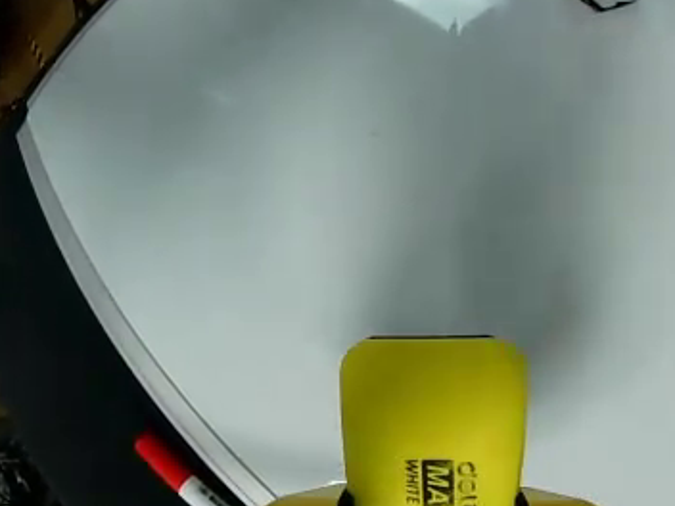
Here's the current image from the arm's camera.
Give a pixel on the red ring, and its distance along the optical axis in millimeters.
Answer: No red ring in view.
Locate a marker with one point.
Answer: <194, 485>
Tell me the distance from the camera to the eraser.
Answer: About 89 millimetres.
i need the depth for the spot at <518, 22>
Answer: About 182 millimetres.
